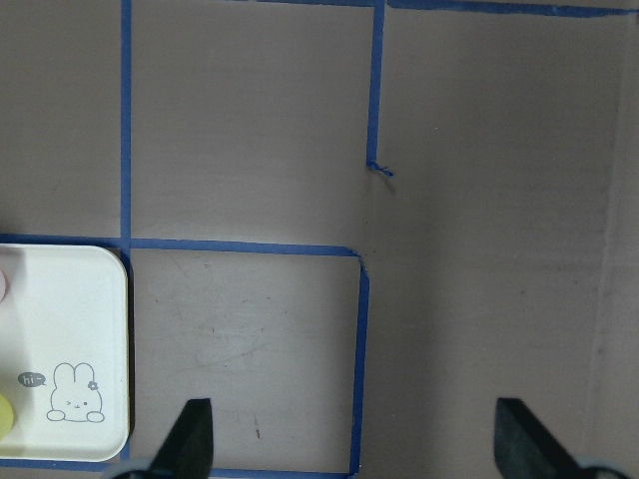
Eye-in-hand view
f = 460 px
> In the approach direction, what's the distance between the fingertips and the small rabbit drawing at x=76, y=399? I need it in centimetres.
Around 30 centimetres to go.
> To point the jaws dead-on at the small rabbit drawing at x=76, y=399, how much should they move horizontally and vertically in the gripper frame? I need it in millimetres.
The gripper should go 268 millimetres to the left and 141 millimetres down.
